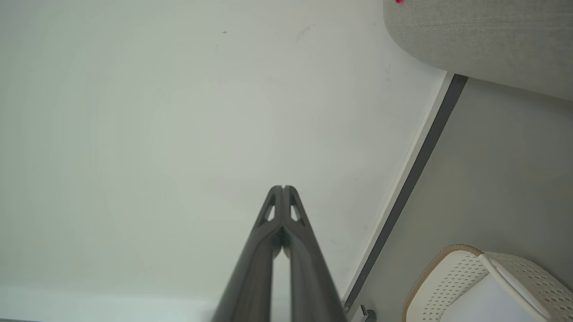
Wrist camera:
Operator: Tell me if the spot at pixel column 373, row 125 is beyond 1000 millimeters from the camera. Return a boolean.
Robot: False
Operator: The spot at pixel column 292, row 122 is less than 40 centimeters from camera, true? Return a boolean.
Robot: False
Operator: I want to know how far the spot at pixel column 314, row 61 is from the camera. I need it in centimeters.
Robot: 49.4 centimeters.
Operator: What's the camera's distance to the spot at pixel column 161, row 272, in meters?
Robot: Close to 0.840 meters.
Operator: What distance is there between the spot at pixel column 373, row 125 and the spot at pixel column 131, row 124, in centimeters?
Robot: Straight line: 62.6 centimeters.
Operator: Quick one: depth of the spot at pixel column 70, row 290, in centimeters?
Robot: 87.5 centimeters.
